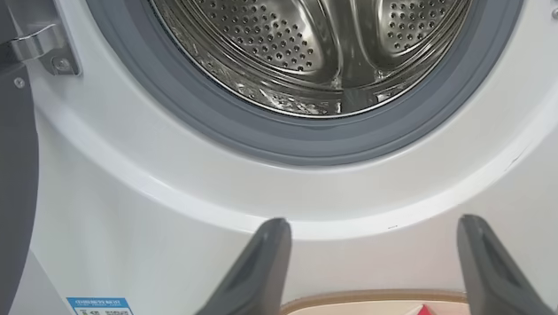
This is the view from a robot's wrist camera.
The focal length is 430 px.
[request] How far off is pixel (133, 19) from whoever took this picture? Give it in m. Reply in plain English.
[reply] About 0.387 meters.
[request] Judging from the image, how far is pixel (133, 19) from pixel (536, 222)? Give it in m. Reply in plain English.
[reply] The distance is about 0.427 meters.
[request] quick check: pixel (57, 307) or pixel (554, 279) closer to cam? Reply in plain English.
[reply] The closer one is pixel (554, 279).
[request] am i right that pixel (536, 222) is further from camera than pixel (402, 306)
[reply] no
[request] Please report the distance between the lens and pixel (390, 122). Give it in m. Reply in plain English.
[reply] I'd say 0.419 meters.
